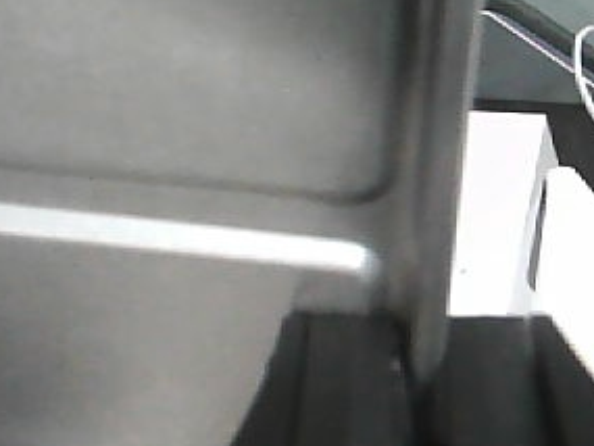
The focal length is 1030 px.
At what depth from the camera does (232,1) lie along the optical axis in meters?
0.11

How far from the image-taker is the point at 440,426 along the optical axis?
100 millimetres

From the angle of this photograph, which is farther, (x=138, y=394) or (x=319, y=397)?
(x=138, y=394)

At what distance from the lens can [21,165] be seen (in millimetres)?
125

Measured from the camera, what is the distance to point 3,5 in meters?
0.12

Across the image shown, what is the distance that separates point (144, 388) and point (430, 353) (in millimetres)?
43

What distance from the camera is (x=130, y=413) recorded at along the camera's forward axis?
0.452 feet

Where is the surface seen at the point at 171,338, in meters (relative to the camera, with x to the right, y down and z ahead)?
(-0.015, 0.014, 0.131)

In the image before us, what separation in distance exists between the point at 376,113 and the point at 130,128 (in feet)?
0.09

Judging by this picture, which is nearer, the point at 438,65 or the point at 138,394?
the point at 438,65

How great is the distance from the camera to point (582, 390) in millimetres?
99

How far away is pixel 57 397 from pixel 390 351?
51 millimetres

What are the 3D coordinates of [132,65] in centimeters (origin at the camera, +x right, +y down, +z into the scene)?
(-1.8, -1.8, 11.6)

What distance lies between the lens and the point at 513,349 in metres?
0.11

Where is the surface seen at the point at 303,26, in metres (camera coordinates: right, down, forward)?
(0.001, -0.021, 0.108)

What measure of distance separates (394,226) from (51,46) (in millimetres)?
43

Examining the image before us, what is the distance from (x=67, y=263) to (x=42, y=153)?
14 millimetres

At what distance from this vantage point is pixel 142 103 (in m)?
0.12

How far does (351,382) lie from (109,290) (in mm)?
39

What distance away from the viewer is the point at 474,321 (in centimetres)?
11.2
